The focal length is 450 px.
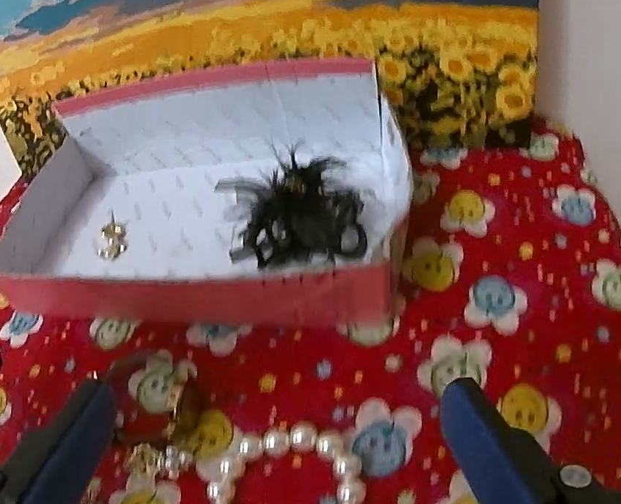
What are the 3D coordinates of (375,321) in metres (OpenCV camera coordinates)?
(0.036, 0.038, 0.244)

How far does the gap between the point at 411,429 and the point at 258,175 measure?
0.747ft

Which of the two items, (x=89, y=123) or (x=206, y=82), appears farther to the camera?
(x=89, y=123)

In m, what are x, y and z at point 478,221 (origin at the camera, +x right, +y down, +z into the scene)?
(0.113, -0.021, 0.289)

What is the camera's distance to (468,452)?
0.091 m

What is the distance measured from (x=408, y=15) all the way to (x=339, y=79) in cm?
7.0

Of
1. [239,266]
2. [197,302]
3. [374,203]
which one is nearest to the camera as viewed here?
[197,302]

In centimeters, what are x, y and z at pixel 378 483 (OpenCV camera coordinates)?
(3.3, 10.7, 18.9)

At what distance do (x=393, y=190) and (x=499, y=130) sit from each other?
4.48 inches

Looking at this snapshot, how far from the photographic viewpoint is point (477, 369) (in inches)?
8.52

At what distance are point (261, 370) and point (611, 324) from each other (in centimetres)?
20.5

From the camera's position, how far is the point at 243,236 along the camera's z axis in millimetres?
275

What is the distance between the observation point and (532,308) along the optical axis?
237mm

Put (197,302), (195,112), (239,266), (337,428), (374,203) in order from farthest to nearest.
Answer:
(195,112), (374,203), (239,266), (197,302), (337,428)

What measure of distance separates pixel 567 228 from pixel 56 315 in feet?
1.183

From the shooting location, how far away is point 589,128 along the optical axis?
0.364 metres

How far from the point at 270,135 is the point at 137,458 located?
0.256 metres

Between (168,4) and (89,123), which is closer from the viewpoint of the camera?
(168,4)

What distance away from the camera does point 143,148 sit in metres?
0.372

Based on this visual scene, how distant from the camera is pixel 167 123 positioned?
13.69 inches

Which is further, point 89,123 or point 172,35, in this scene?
point 89,123

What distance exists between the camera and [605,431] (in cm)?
18.0

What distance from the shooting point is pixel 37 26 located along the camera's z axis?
300 millimetres
